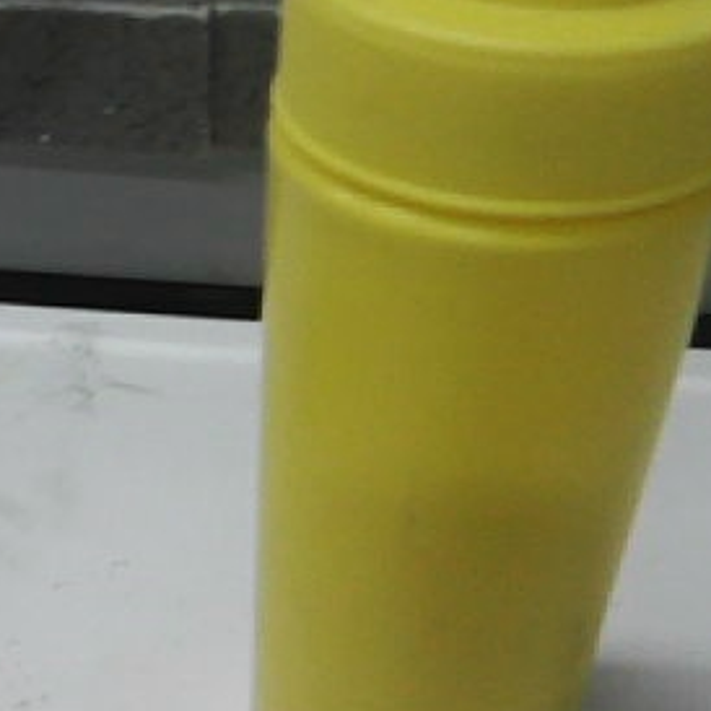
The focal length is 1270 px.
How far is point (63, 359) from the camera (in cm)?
38.0
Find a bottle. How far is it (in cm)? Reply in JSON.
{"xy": [512, 107], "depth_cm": 13.6}
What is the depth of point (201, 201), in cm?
37.8
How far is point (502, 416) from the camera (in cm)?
16.0
